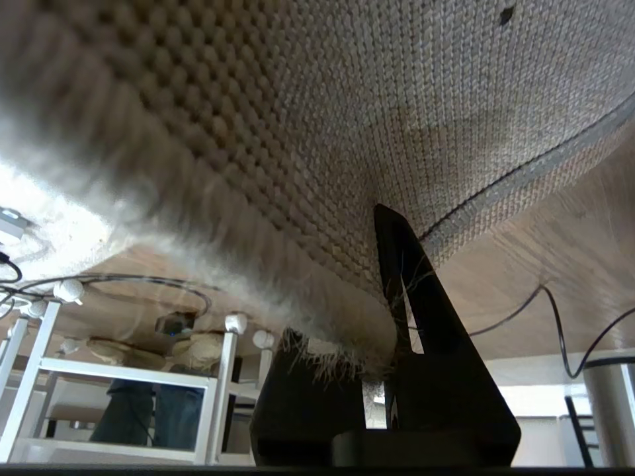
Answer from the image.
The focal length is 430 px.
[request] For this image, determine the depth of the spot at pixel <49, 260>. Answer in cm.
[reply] 75.3 centimetres.
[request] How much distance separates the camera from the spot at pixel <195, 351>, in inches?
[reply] Around 48.7 inches.
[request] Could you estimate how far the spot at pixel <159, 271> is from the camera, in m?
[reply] Approximately 0.816 metres.
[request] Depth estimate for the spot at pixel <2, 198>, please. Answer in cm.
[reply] The spot at pixel <2, 198> sits about 56.0 centimetres away.
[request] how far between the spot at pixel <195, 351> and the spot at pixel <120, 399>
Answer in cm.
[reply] It's about 41.1 centimetres.
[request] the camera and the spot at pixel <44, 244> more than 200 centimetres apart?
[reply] Nope
